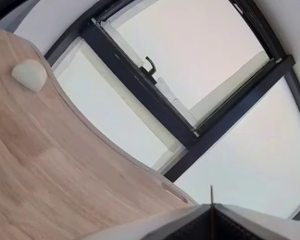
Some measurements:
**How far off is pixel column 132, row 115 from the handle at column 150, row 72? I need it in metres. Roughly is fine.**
Straight line: 0.23 metres.

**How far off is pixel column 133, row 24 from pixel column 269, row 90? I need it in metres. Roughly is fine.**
Straight line: 0.92 metres.

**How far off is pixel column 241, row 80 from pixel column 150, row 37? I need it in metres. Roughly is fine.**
Straight line: 0.57 metres.

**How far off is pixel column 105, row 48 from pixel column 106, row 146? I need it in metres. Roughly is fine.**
Straight line: 0.53 metres.

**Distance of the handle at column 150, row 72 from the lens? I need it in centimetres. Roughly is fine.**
72 centimetres or so.

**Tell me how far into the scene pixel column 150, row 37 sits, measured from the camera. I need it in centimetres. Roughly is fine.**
The camera is 72 centimetres from pixel column 150, row 37.

